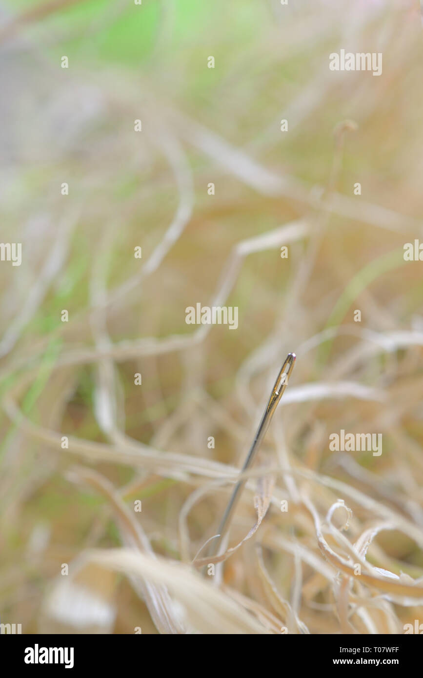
What distance separates the metal needle at <255, 447> from the camera?

About 0.156 meters

